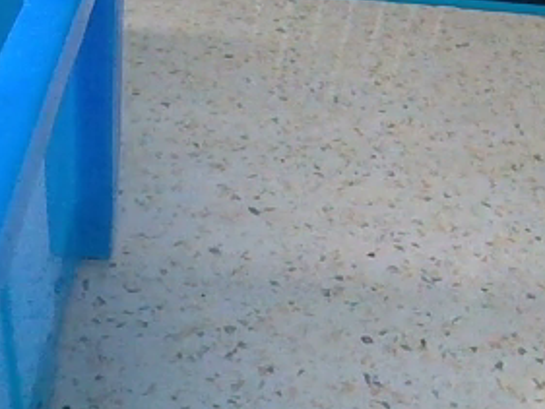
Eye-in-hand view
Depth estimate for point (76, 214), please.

Around 227 millimetres

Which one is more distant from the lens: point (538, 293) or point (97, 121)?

Point (538, 293)

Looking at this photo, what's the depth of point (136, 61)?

Around 345 millimetres

